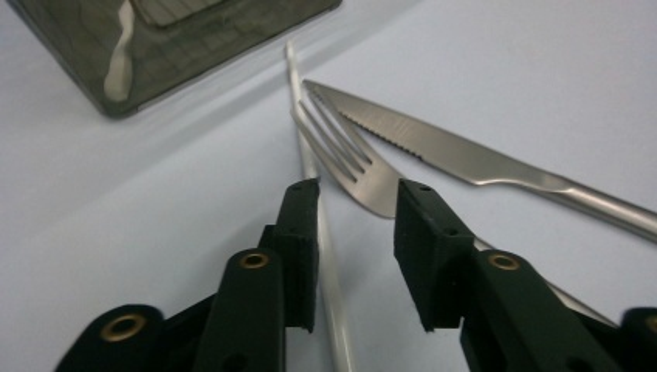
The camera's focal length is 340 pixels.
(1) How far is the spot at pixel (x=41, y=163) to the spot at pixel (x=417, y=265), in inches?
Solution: They're about 6.6 in apart.
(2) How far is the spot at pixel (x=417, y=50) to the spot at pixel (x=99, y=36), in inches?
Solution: They're about 6.0 in apart.
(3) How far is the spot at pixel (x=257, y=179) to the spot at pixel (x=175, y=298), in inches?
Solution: They're about 2.2 in apart.
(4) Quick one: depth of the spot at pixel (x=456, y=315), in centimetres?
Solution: About 7.7 cm from the camera.
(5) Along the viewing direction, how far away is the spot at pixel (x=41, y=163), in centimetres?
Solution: 14.9 cm from the camera.
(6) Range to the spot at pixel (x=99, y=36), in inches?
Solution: Roughly 4.9 in from the viewpoint.
